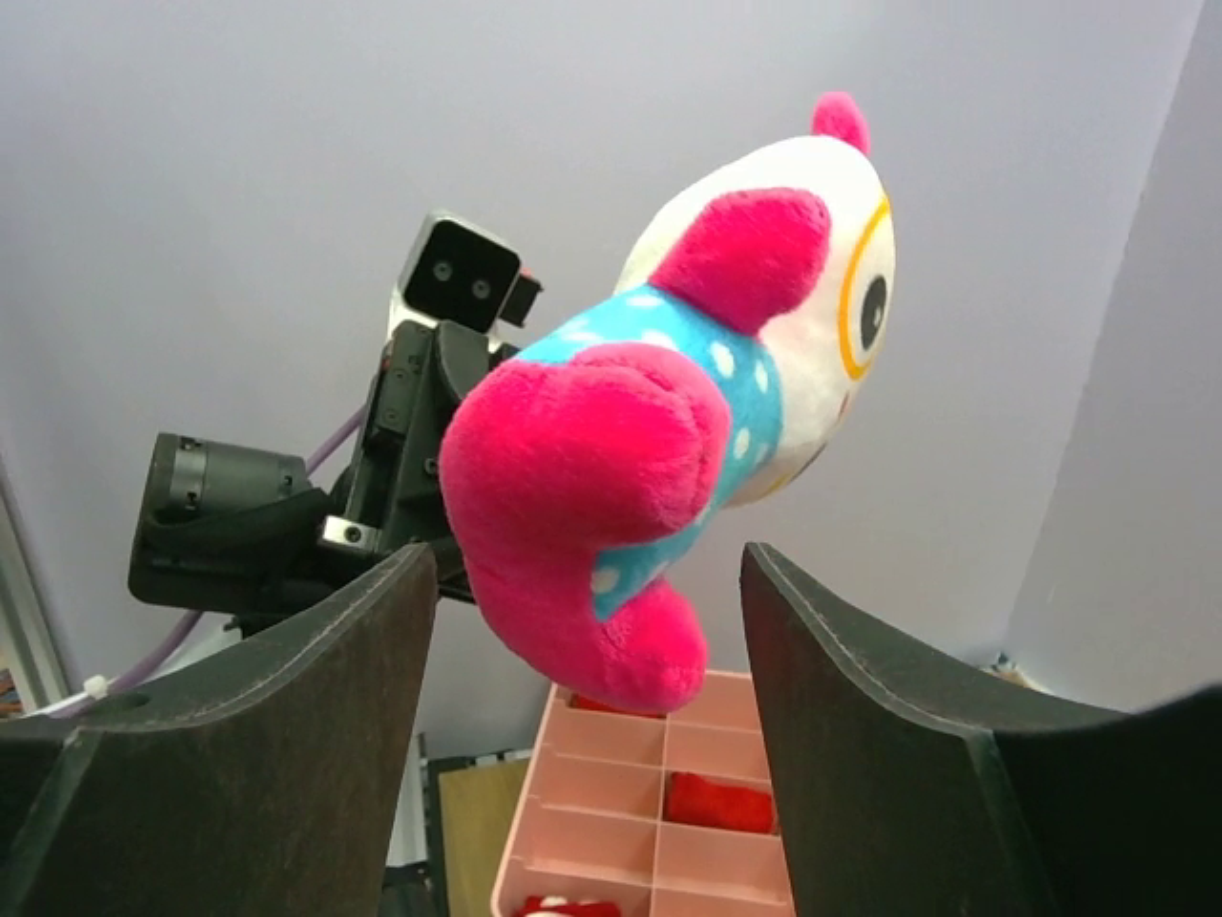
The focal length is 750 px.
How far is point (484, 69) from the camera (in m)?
0.539
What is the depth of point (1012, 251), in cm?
72.7
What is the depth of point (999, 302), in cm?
74.8
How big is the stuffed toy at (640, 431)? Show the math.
True size ≈ 16.7 cm
Opposite edges: (521, 657), (798, 135)
Size in pixels = √((798 − 521)² + (657 − 135)²) = 591 px
